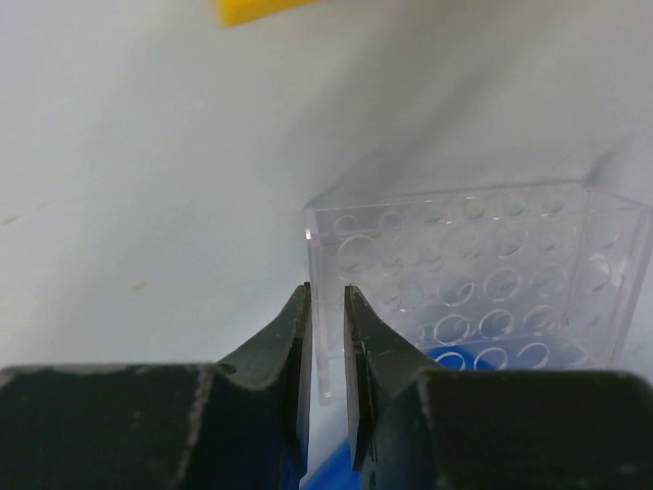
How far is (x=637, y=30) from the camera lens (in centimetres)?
15.2

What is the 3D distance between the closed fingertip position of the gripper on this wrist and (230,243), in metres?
0.049

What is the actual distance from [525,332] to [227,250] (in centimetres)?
15.2

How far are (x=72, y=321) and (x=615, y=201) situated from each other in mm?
249

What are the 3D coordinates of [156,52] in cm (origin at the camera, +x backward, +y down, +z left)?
(-13.8, -6.8, 6.1)

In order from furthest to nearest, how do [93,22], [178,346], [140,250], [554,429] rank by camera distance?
[178,346]
[140,250]
[93,22]
[554,429]

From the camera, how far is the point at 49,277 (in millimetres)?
165

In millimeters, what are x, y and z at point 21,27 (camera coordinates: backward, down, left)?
(-131, -73, 102)

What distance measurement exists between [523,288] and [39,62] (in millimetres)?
216

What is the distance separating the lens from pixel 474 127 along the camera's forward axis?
0.526 ft

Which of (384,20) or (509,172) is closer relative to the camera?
(384,20)

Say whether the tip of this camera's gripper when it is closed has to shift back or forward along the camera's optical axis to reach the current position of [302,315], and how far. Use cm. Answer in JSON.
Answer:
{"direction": "back", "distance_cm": 3.9}

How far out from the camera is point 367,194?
16.6 cm

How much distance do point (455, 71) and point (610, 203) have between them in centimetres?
9.6

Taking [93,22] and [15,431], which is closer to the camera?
[15,431]

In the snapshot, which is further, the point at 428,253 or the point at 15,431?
the point at 428,253

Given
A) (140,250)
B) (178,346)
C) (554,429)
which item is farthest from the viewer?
(178,346)

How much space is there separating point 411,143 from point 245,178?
2.67 inches

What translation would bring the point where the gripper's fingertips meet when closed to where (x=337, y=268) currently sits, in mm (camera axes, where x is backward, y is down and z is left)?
(-27, -7, -4)

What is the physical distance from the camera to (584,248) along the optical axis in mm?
183

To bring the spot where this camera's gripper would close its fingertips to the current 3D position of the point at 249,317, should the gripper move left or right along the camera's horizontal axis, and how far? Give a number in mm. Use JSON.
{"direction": "left", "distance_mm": 36}

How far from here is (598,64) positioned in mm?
156

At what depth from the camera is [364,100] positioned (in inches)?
5.98

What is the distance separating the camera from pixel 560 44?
0.497 ft

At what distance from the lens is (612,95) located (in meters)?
0.161

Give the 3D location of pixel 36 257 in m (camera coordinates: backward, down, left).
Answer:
(-0.161, 0.004, 0.120)

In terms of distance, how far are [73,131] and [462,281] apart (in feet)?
0.560
